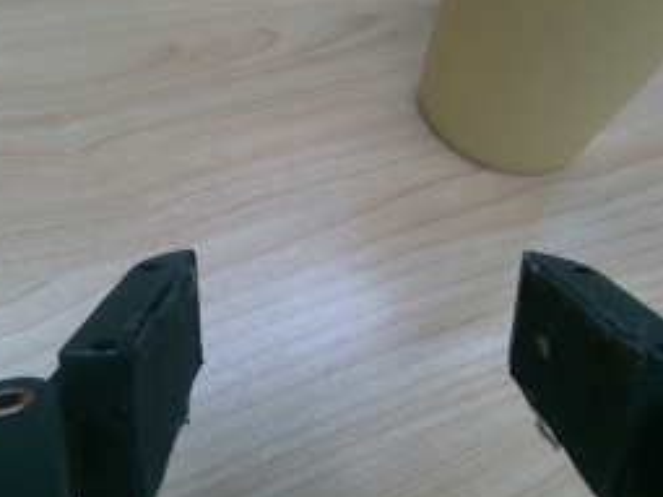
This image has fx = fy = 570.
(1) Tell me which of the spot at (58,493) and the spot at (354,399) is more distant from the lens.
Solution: The spot at (354,399) is deeper.
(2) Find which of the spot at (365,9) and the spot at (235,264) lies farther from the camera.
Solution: I think the spot at (365,9).
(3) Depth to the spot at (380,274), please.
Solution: Depth: 180 millimetres.
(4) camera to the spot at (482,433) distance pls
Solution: Looks like 156 millimetres.
